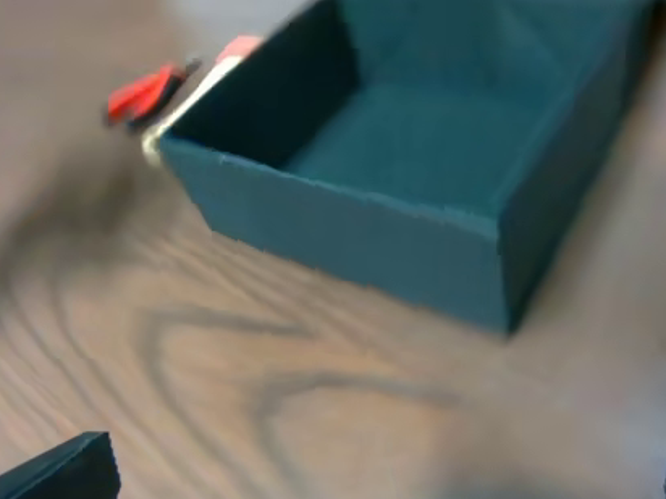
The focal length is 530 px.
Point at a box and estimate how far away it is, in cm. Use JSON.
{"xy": [390, 150], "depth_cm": 34.9}
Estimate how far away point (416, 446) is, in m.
0.226
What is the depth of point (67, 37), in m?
0.663
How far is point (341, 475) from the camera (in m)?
0.226
